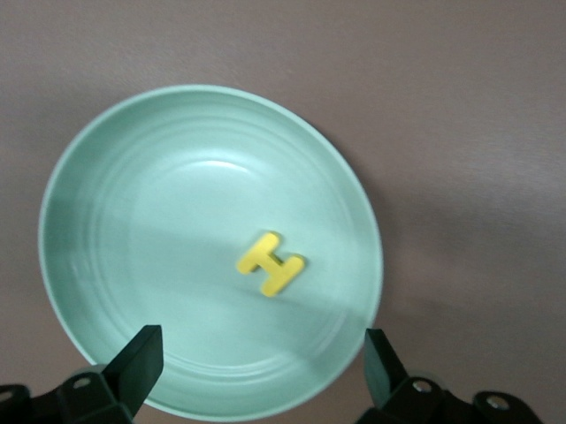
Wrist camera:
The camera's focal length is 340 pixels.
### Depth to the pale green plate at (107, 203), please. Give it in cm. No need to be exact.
22

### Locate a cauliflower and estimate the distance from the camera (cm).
Not found

